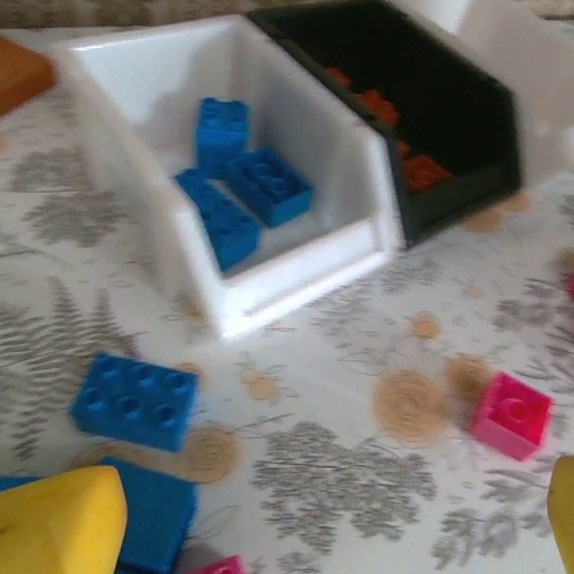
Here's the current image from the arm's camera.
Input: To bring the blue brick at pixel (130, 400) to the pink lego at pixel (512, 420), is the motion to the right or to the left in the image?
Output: Right
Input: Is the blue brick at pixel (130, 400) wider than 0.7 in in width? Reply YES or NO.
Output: YES
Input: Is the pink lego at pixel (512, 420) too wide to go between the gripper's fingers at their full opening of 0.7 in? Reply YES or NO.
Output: YES
